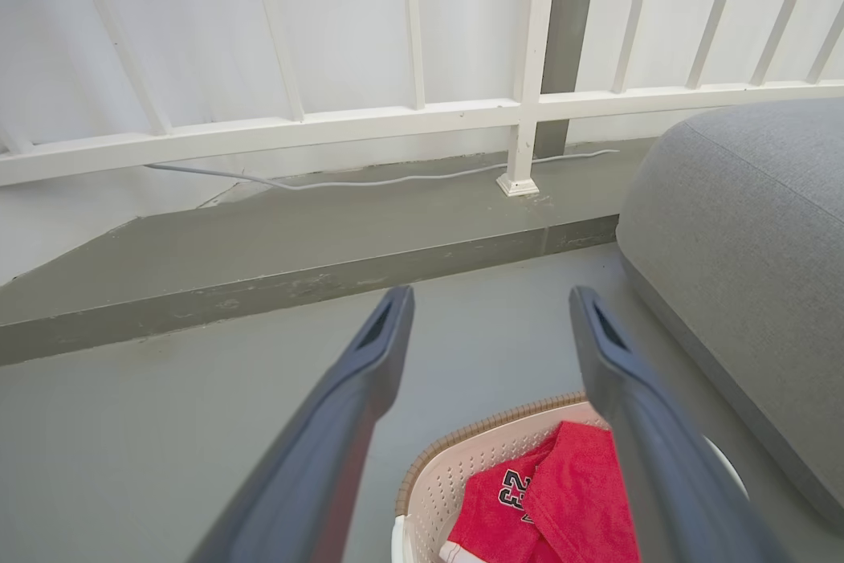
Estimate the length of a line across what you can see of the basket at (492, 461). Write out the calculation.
True size ≈ 21.2 cm
Edges: (391, 553), (565, 395)
Size in the image = sqrt((565 - 391)^2 + (553 - 395)^2) = 235 px
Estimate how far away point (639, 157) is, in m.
0.99
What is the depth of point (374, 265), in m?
0.67
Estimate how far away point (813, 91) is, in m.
0.92
